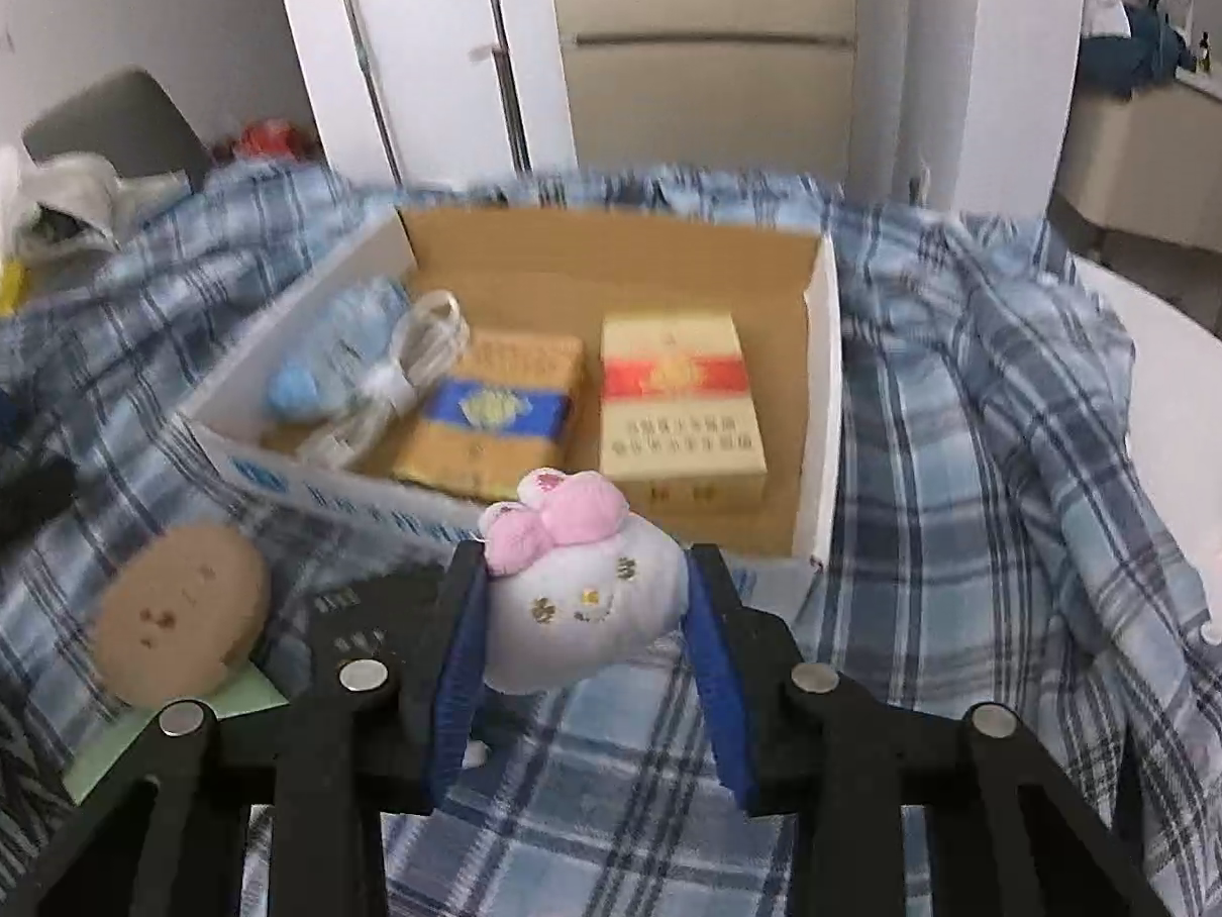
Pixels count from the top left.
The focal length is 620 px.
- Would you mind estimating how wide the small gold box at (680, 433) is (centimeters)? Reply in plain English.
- The span of the small gold box at (680, 433) from edge to edge is 5.5 cm.
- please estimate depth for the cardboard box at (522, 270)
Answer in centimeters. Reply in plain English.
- From the lens, the cardboard box at (522, 270) is about 33.8 cm away.
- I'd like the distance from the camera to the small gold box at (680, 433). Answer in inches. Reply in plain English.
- In camera coordinates, the small gold box at (680, 433) has a depth of 8.3 in.
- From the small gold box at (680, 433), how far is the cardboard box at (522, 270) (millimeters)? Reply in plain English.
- As the crow flies, the small gold box at (680, 433) to the cardboard box at (522, 270) is 165 mm.
